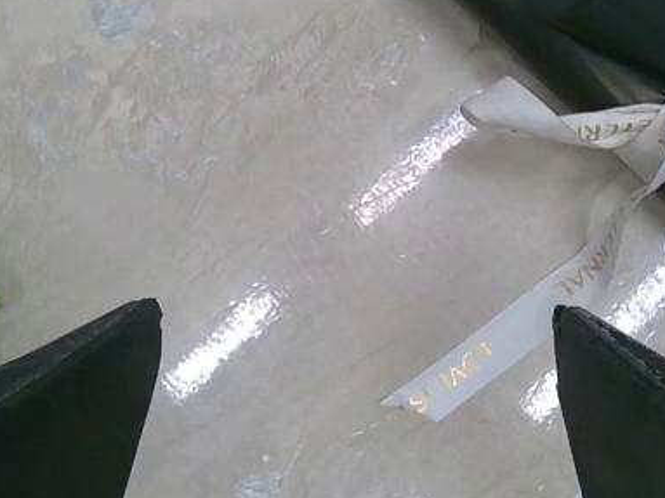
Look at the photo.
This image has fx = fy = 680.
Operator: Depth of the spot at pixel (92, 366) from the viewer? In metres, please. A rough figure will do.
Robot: About 0.12 metres.
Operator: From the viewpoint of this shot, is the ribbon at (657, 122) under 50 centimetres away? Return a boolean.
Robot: True
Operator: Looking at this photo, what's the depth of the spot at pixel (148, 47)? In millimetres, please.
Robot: 380 millimetres.
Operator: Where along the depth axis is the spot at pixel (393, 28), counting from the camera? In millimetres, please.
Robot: Its depth is about 369 millimetres.
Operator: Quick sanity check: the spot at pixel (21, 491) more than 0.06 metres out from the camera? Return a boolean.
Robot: True
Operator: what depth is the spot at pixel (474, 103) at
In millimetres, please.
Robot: 299 millimetres.
